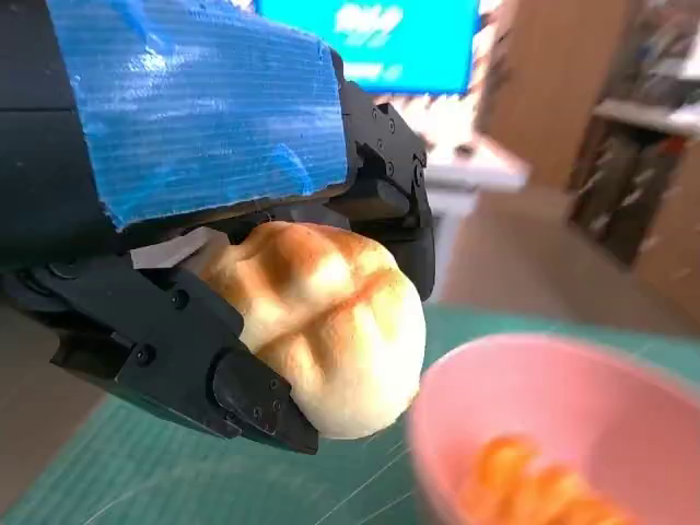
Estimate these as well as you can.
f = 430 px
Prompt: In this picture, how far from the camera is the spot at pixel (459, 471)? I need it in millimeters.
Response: About 244 mm

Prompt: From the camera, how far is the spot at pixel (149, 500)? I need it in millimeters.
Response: About 254 mm

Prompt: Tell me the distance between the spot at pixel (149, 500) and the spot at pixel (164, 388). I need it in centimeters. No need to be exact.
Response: About 23 cm

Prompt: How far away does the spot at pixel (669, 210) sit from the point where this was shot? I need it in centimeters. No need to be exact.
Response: About 195 cm

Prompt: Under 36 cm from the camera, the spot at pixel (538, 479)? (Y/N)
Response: Y

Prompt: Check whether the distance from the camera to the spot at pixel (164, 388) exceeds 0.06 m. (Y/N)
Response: Y

